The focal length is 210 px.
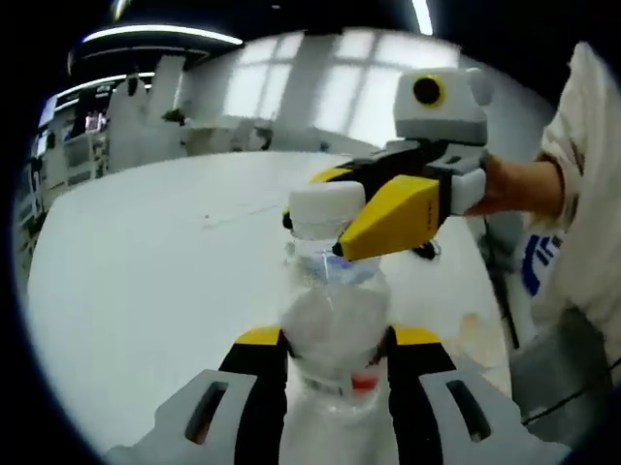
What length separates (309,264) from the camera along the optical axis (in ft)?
0.284

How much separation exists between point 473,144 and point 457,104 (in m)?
0.033

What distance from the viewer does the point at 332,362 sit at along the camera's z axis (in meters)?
0.082

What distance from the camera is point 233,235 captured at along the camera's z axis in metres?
0.327

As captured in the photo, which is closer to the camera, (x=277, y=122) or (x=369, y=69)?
(x=369, y=69)

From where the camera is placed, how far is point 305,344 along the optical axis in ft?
0.281

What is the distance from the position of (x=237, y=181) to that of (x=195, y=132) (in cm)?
347.6

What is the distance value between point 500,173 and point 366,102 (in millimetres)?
2674

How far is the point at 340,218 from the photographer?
0.262 ft

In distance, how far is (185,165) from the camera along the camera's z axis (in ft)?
1.973

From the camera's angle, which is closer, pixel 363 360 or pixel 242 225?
pixel 363 360

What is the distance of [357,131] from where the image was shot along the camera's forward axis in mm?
2377

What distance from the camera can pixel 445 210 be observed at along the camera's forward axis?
9.3cm

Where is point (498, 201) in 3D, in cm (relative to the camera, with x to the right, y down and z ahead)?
(16.7, -3.7, 15.4)

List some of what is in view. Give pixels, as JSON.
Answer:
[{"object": "clear plastic bottle", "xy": [332, 320]}]

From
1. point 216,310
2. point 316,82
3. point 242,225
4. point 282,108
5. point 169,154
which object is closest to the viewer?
point 216,310

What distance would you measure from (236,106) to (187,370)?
431.2 centimetres

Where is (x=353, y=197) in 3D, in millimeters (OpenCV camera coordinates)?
(9, -17, 80)
